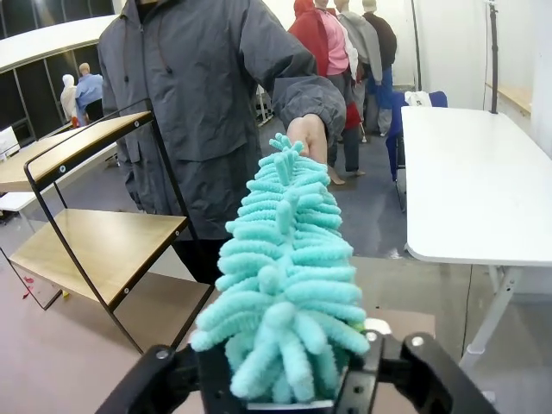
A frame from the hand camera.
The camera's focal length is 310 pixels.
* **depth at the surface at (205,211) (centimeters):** 74
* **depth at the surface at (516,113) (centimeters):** 146
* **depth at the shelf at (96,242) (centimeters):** 48
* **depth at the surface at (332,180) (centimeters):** 254
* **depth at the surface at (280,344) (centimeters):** 8
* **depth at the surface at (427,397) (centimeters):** 8
